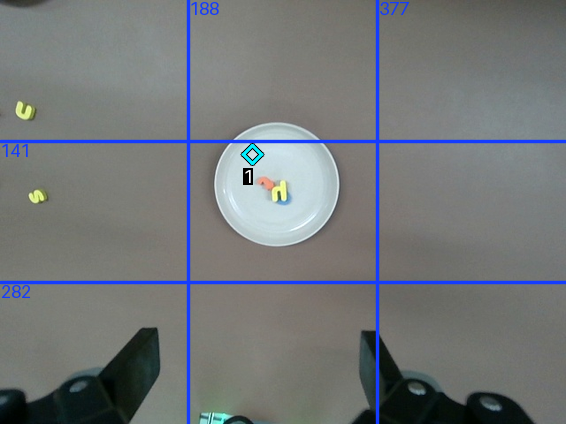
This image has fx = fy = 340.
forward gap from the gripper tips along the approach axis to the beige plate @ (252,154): 404 millimeters
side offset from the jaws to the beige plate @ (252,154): left by 38 millimeters
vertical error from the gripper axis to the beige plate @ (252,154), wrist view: up by 108 millimeters
